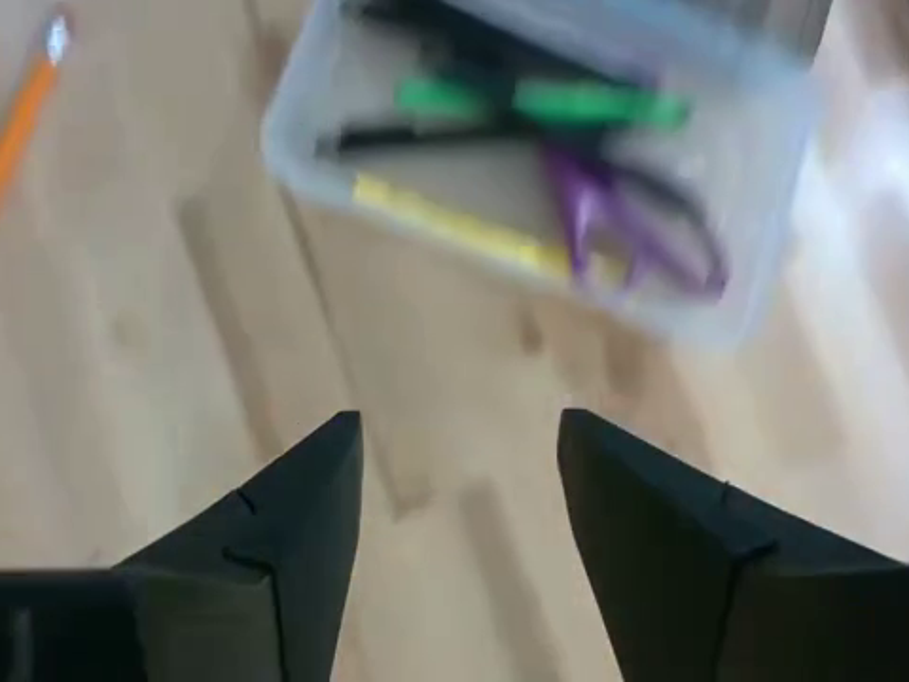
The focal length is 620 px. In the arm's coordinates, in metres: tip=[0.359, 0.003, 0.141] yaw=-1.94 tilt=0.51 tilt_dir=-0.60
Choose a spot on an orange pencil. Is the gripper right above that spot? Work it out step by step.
Orange pencil: at (55, 38)
Going straight down, the gripper lands at: (395, 435)
Gap right in the picture ~ -0.144 m
Gap up in the picture ~ 0.162 m
Picture right, in the arm's axes = (cos(yaw), sin(yaw)) = (cos(-1.94), sin(-1.94)) = (-0.361, -0.933)
Picture up, in the arm's axes = (-sin(yaw), cos(yaw)) = (0.933, -0.361)
Move = gap right * picture right + gap up * picture up = -0.144 * (-0.361, -0.933) + 0.162 * (0.933, -0.361) = (0.203, 0.076) m
Goal = tip + move = (0.359, 0.003) + (0.203, 0.076) = (0.562, 0.079) m
Distance to move = sqrt(0.203**2 + 0.076**2) = 0.217 m
Lined up (within 0.02 m)? 0.217 >= 0.02, so no
